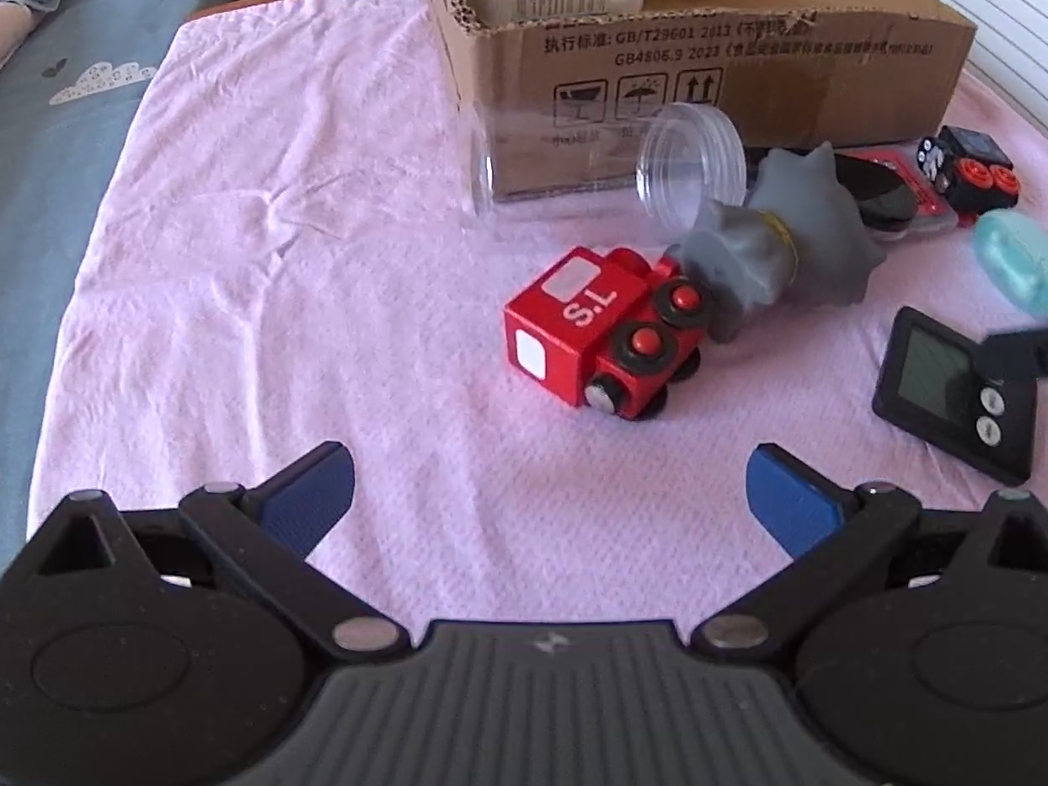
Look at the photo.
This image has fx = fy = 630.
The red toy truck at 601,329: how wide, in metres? The red toy truck at 601,329 measures 0.06m across.
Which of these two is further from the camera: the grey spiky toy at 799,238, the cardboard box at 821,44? In this photo, of the grey spiky toy at 799,238 and the cardboard box at 821,44, the more distant one is the cardboard box.
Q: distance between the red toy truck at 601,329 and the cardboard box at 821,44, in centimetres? The distance separating the red toy truck at 601,329 and the cardboard box at 821,44 is roughly 16cm.
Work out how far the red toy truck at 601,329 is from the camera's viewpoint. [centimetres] The red toy truck at 601,329 appears at a camera distance of 18cm.
